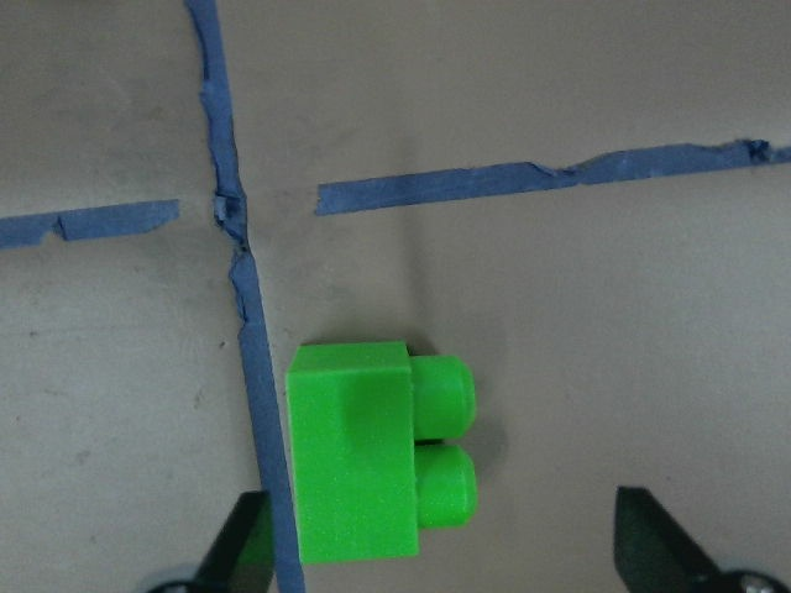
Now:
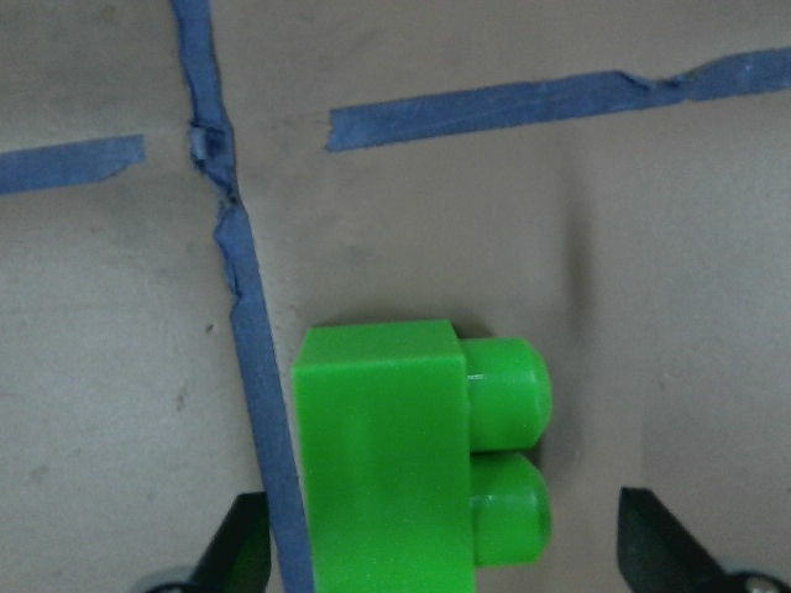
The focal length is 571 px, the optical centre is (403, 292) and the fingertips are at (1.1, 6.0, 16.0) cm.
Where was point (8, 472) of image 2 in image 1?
[57, 455]
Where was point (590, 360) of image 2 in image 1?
[510, 373]
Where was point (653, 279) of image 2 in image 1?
[557, 314]
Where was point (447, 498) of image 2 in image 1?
[398, 476]
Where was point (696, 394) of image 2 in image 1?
[593, 402]
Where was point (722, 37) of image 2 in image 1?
[605, 140]
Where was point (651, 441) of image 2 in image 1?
[560, 437]
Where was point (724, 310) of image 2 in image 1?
[612, 339]
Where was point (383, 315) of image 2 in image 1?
[355, 337]
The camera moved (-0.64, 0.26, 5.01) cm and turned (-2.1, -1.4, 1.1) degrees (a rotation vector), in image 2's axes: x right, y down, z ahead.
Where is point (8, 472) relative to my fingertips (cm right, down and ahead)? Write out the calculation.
In image 1: (57, 455)
Lens distortion: small
Without the rotation = (57, 455) rotated by (2.1, 1.4, -1.1) degrees = (82, 437)
Disparity in x = 82 − 8 = 74 px
Pixels from centre = 82 − 403 = -321 px
Depth = (focal length × move right − pixels from centre × move ahead) ÷ disparity = (571 × (-0.64) − (-321) × 5.01) ÷ 74 = (-365.44 − (-1608.21)) ÷ 74 = 1242.77 ÷ 74 = 16.8 cm
Right of the camera = (x − centre x) × depth ÷ focal length = (8 − 403) × 16.8 ÷ 571 = -11.6 cm
Down from the camera = (y − centre y) × depth ÷ focal length = (472 − 292) × 16.8 ÷ 571 = 5.3 cm
Offset = (right, down, depth) − fingertips = (-11.6, 5.3, 16.8) − (1.1, 6.0, 16.0) = (-12.7, -0.7, 0.8) cm
If I closed now, would that point be between the fingertips? no
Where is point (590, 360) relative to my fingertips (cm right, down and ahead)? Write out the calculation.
In image 1: (510, 373)
Lens distortion: small
Without the rotation = (510, 373) rotated by (2.1, 1.4, -1.1) degrees = (525, 350)
Disparity in x = 525 − 590 = -65 px
Pixels from centre = 525 − 403 = 122 px
Depth = (focal length × move right − pixels from centre × move ahead) ÷ disparity = (571 × (-0.64) − 122 × 5.01) ÷ (-65) = (-365.44 − 611.22) ÷ (-65) = -976.66 ÷ (-65) = 15.0 cm
Right of the camera = (x − centre x) × depth ÷ focal length = (590 − 403) × 15.0 ÷ 571 = 4.9 cm
Down from the camera = (y − centre y) × depth ÷ focal length = (360 − 292) × 15.0 ÷ 571 = 1.8 cm
Offset = (right, down, depth) − fingertips = (4.9, 1.8, 15.0) − (1.1, 6.0, 16.0) = (3.8, -4.2, -1.0) cm
If I closed now, would that point be between the fingertips? no
